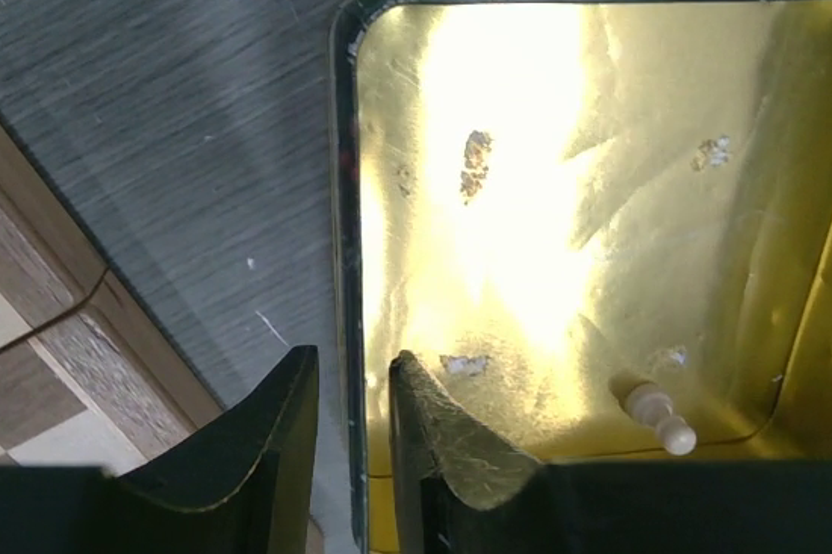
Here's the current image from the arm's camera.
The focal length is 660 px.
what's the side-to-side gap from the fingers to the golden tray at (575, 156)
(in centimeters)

right 6.9 cm

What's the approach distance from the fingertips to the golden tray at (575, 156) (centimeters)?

~7.8 cm

